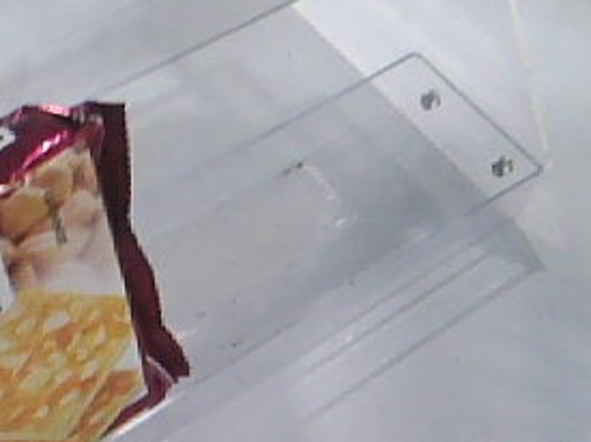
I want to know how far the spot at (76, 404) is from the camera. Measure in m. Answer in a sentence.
Looking through the camera, the spot at (76, 404) is about 0.338 meters away.

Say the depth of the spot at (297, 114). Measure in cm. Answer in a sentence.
In this image, the depth of the spot at (297, 114) is roughly 48.1 centimeters.

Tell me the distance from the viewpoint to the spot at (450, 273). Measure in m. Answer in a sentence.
The spot at (450, 273) appears at a camera distance of 0.439 meters.

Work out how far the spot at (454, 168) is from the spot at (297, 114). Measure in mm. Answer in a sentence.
The 3D distance between the spot at (454, 168) and the spot at (297, 114) comes to 74 millimeters.

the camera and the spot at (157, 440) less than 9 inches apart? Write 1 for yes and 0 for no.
0

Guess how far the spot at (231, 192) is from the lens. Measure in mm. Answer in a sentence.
Seen from the camera, the spot at (231, 192) lies at a depth of 450 millimeters.

